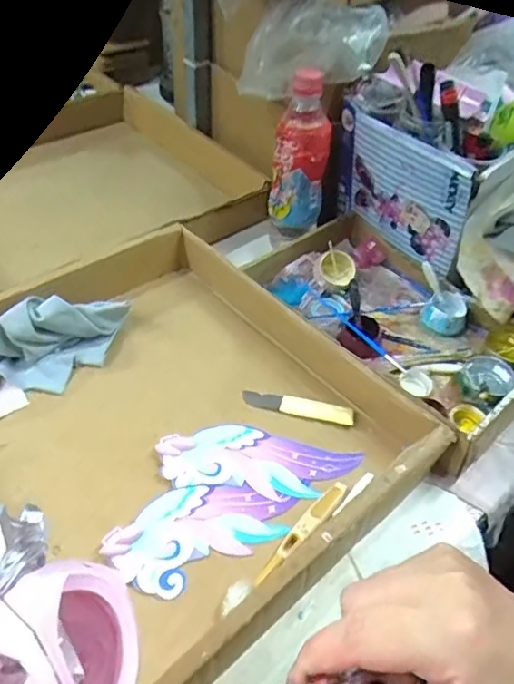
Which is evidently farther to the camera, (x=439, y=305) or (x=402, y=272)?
(x=402, y=272)

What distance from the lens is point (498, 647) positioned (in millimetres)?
209

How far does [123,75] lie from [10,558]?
3.095 ft

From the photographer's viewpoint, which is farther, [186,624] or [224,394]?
[224,394]

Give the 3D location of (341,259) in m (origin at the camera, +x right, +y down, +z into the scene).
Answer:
(0.097, -0.095, 0.632)

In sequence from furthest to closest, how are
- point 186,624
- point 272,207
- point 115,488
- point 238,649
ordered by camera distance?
point 272,207 → point 115,488 → point 186,624 → point 238,649

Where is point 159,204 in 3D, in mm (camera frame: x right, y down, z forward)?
(-132, -186, 738)

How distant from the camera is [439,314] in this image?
23.13 inches

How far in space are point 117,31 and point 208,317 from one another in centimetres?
64.1

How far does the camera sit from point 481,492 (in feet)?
1.536

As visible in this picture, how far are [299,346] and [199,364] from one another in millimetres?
102

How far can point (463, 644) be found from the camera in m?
0.207

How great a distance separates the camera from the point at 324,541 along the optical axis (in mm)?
372

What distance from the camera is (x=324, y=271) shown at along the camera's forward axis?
630 mm

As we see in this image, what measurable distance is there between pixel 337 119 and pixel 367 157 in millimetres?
64

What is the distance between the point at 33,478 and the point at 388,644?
1.086 feet

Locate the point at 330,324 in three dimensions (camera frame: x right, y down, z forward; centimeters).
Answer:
(7.8, -1.9, 58.5)

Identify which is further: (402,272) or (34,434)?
(402,272)

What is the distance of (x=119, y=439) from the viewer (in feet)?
1.573

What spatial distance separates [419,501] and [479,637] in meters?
0.254

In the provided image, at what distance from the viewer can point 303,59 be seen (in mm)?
538

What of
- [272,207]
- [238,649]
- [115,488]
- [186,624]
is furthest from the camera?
[272,207]

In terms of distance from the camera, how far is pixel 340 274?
640 mm
